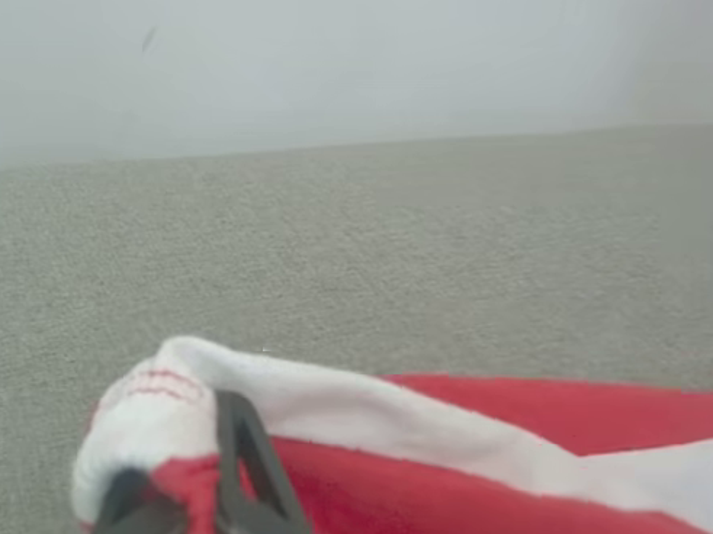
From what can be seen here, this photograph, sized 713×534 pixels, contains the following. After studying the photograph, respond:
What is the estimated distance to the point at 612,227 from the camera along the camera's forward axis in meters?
0.40

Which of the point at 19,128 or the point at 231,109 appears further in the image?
the point at 231,109

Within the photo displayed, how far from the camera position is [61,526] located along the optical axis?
0.17m

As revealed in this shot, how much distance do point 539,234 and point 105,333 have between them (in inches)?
8.94

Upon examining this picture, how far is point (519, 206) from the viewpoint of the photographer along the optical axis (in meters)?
0.40

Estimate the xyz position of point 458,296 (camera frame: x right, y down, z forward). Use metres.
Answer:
(0.040, 0.012, 0.308)

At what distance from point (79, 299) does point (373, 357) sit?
0.11 meters

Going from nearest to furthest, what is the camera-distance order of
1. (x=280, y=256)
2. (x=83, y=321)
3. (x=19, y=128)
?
(x=83, y=321) < (x=280, y=256) < (x=19, y=128)

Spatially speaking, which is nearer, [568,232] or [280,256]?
[280,256]

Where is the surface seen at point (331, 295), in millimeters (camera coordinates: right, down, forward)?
(-9, 11, 285)

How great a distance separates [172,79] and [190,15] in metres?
0.04

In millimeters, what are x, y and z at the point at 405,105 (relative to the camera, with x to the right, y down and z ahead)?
(38, -133, 630)

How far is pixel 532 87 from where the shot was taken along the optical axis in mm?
693

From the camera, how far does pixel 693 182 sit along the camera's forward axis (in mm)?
496

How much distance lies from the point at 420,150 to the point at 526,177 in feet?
0.20

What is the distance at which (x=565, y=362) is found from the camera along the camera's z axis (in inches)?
11.36

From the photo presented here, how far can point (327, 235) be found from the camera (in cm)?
32.5

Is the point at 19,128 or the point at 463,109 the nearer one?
the point at 19,128

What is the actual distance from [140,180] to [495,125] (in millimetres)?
437

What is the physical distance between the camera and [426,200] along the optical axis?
381mm

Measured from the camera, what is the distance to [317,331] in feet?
0.86

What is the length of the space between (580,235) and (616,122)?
0.44 meters

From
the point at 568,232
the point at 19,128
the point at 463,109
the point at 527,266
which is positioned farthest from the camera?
the point at 463,109
